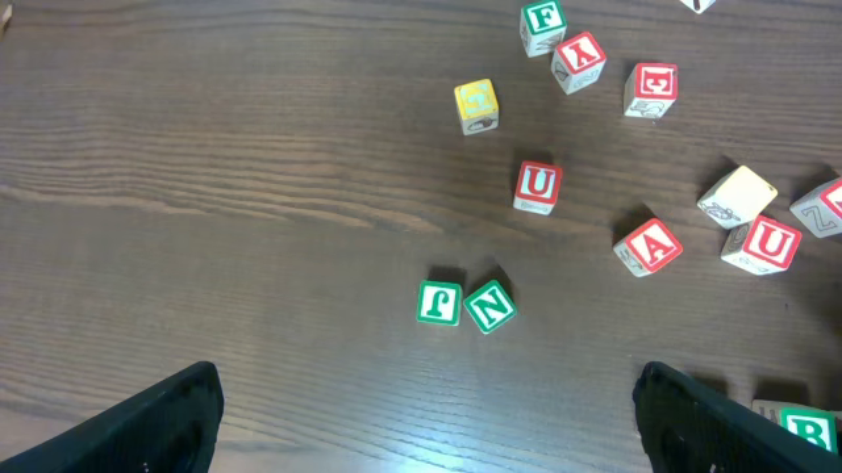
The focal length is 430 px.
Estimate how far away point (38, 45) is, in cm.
46.5
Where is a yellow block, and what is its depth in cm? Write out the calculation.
Position in the image: (475, 93)
Endpoints: (458, 104), (494, 94)
Apparent size = √((494 - 458)² + (104 - 94)²) = 37 px
Real size ≈ 2.9 cm
Distance from the camera = focal length · real size / apparent size = 430 · 2.9 / 37 = 33.7 cm
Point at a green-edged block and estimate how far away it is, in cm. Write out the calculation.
Position in the image: (490, 306)
Endpoints: (478, 289), (502, 324)
Apparent size = √((502 - 478)² + (324 - 289)²) = 42 px
Real size ≈ 3.0 cm
Distance from the camera = focal length · real size / apparent size = 430 · 3.0 / 42 = 30.7 cm
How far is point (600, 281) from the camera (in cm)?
32.9
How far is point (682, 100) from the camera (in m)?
0.349
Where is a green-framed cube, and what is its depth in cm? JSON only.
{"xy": [811, 422], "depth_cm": 26.5}
